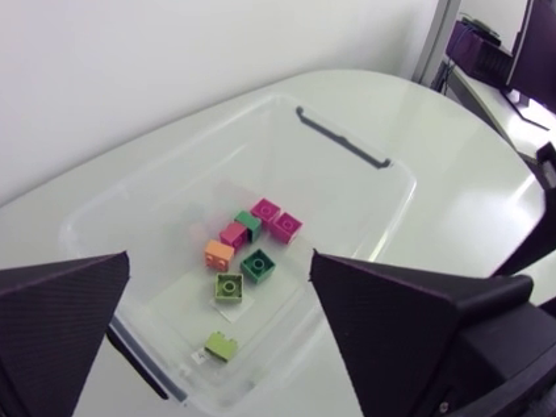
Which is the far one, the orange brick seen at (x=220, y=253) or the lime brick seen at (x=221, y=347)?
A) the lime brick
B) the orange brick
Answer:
B) the orange brick
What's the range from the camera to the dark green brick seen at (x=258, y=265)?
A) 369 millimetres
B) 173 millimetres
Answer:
A) 369 millimetres
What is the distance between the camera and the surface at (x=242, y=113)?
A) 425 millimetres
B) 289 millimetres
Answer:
B) 289 millimetres
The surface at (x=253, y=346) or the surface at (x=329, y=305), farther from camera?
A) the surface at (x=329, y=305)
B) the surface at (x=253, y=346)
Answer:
B) the surface at (x=253, y=346)
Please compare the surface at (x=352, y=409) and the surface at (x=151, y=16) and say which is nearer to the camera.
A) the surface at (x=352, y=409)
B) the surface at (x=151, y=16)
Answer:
A) the surface at (x=352, y=409)
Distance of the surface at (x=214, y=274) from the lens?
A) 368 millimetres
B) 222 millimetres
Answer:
A) 368 millimetres
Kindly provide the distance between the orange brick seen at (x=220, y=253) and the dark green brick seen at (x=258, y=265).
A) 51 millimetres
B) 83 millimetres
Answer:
A) 51 millimetres
